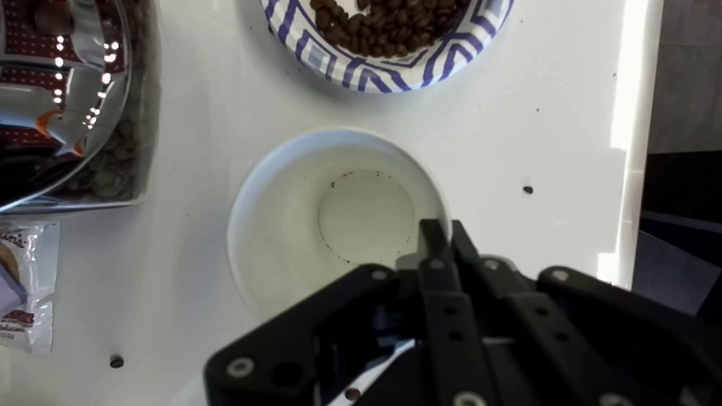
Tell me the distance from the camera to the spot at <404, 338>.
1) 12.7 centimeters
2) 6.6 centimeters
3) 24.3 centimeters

1) 12.7 centimeters

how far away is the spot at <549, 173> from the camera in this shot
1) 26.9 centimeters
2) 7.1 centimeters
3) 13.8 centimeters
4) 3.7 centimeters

1) 26.9 centimeters

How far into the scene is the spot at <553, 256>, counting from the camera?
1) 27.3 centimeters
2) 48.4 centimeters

1) 27.3 centimeters

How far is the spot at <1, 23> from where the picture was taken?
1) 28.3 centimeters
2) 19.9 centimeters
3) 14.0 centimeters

3) 14.0 centimeters

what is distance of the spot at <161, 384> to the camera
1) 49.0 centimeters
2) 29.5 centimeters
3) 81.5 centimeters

2) 29.5 centimeters

